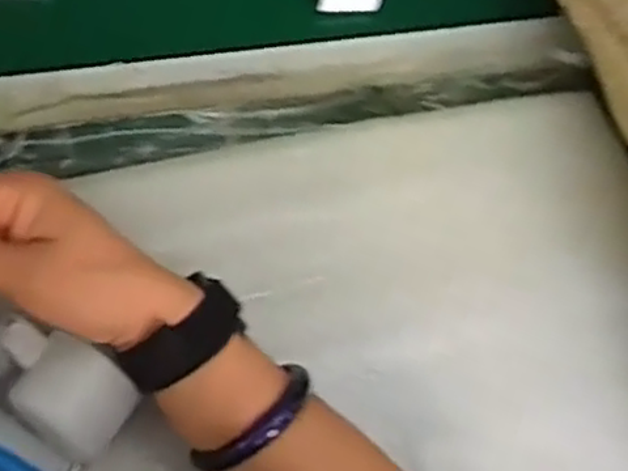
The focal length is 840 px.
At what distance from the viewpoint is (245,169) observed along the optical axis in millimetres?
526

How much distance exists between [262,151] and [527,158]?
0.16 m

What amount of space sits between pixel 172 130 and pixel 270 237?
0.316 feet

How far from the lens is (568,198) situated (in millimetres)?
556

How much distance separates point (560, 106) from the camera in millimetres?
599

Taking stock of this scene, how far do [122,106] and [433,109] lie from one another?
20.2 cm

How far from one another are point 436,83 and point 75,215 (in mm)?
311

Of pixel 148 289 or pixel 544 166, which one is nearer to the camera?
pixel 148 289

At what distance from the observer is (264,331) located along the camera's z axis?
51.1cm

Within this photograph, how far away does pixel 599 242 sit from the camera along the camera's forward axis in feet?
1.78

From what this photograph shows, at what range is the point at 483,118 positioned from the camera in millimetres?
576

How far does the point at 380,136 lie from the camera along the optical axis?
0.56 meters

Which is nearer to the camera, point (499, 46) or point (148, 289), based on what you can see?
point (148, 289)

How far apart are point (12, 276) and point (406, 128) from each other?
11.70 inches

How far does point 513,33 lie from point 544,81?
4.6cm

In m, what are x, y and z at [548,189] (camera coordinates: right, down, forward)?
(0.132, -0.029, 0.555)

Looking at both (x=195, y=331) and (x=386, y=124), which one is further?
(x=386, y=124)

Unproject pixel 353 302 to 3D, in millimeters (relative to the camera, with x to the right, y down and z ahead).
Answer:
(19, 39, 521)

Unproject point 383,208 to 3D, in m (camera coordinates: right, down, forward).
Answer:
(0.037, -0.017, 0.533)

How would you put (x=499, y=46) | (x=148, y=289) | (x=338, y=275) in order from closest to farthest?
1. (x=148, y=289)
2. (x=338, y=275)
3. (x=499, y=46)

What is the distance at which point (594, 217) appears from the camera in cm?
55.2

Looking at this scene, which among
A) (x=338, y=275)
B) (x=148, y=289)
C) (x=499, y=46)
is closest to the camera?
(x=148, y=289)

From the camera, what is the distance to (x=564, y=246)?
0.54 meters
